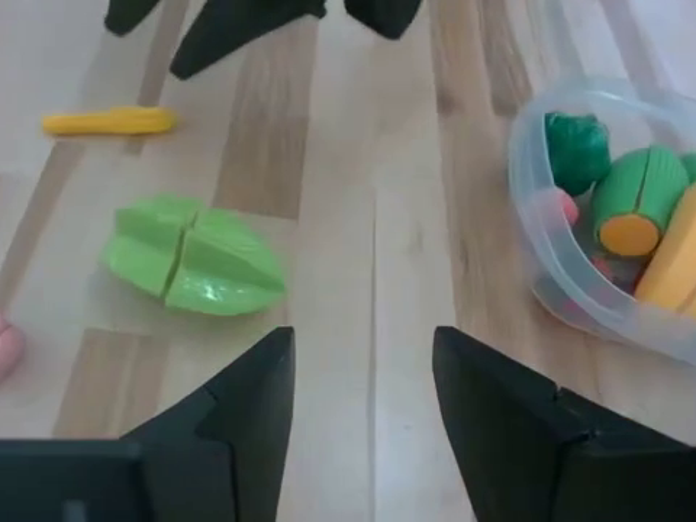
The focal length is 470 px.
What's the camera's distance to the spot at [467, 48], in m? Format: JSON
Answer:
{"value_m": 0.369}
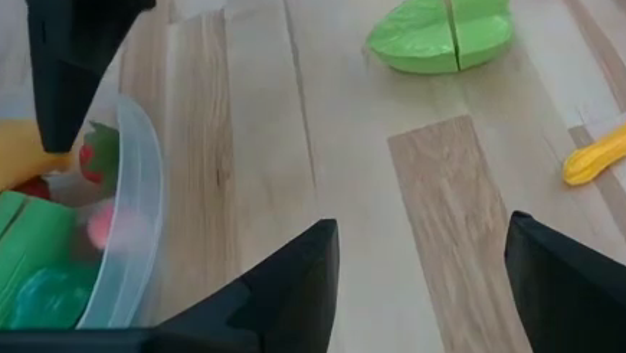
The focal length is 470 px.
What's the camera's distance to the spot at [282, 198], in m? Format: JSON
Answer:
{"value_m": 0.254}
